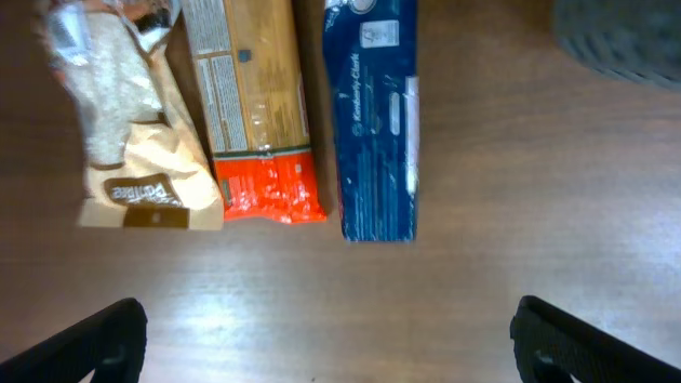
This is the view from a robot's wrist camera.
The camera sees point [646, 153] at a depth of 11 inches.
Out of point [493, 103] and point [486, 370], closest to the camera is point [493, 103].
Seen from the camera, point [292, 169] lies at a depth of 11 inches.
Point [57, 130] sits 14 inches from the camera.
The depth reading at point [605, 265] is 12 inches.
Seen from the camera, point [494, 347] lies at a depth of 13 inches.
